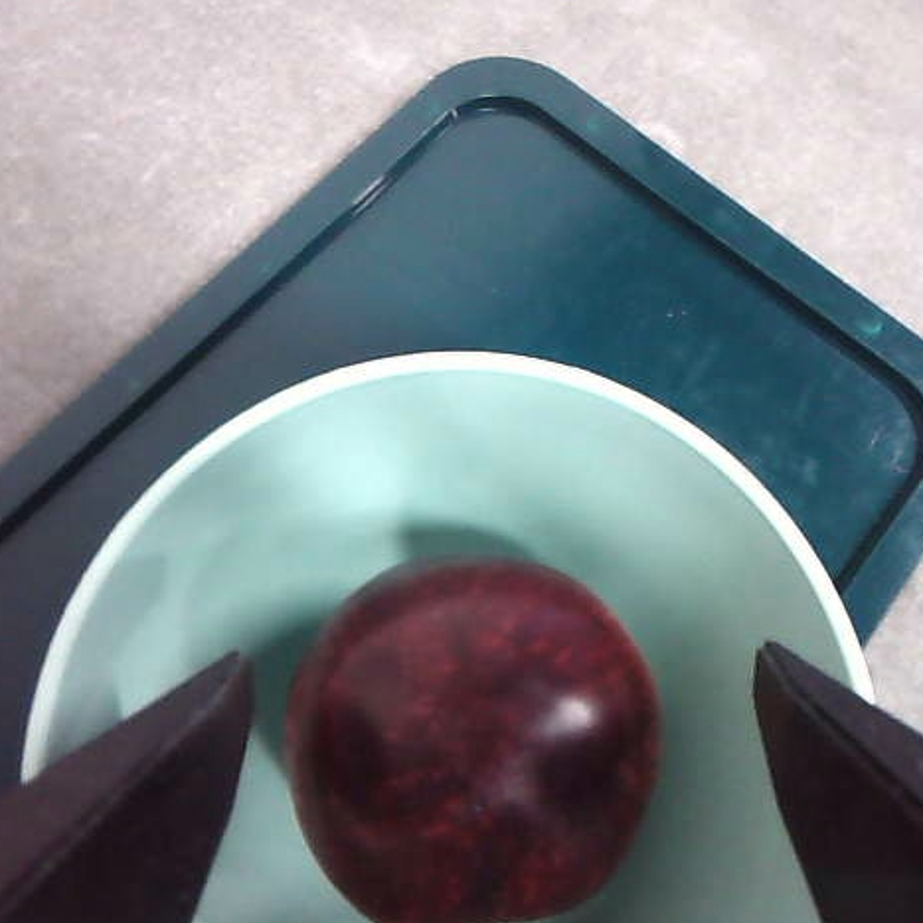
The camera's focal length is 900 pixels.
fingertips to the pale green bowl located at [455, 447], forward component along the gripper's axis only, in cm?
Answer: 5.6 cm
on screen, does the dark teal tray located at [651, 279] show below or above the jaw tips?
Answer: above
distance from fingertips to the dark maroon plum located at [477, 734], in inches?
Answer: 0.5 in
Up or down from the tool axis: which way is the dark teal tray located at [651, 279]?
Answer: up
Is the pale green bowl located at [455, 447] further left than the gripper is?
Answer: yes
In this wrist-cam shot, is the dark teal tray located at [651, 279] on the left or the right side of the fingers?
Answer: right
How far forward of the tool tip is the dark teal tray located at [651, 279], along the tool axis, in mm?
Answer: 120 mm
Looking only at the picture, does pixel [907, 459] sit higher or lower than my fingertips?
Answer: higher
